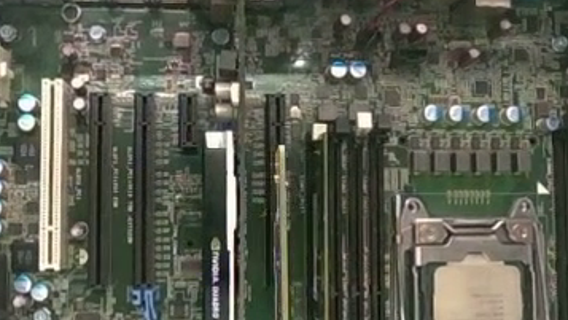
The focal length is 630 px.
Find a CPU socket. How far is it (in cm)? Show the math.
Location: (476, 306)
Edges: (393, 305), (549, 305)
Size in pixels = 549 - 393 = 156 px
Actual size ≈ 7.7 cm
Depth = focal length · actual size / size in pixels = 630 · 7.7 / 156 = 31.1 cm
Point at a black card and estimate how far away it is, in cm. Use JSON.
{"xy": [217, 250], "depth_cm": 22.8}
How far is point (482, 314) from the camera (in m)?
0.297
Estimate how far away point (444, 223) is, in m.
0.300
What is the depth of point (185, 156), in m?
0.298
